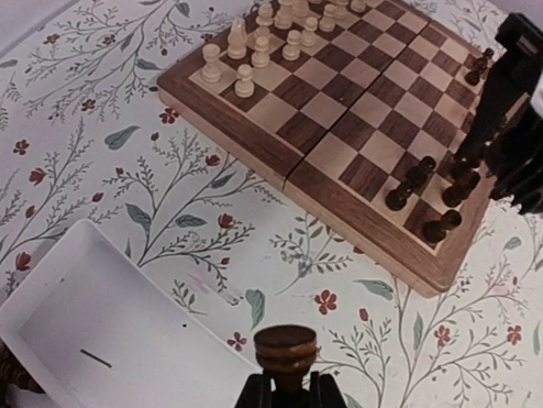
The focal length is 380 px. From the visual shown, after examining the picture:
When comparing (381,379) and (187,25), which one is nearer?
(381,379)

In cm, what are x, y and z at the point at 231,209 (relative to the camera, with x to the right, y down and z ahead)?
(-3.0, 0.4, 28.1)

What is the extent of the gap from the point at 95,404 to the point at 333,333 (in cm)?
17.3

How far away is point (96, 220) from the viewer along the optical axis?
0.266 metres

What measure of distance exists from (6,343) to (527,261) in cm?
41.8

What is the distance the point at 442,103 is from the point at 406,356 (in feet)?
0.740

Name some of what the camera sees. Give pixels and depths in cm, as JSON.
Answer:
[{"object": "white tray", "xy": [106, 324], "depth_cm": 23.3}]

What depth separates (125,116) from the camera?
12.09 inches

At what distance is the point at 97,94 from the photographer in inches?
12.42

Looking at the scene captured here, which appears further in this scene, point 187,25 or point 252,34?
point 187,25

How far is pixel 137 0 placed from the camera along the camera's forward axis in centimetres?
37.8

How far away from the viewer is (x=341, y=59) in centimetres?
32.5

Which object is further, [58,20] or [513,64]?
[58,20]

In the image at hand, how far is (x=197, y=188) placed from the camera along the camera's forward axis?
0.285 meters

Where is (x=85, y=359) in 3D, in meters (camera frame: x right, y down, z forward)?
(-0.129, 0.106, 0.222)

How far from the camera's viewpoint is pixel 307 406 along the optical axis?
3.14 inches

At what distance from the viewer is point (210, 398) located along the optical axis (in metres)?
0.221

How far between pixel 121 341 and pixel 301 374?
0.190 meters
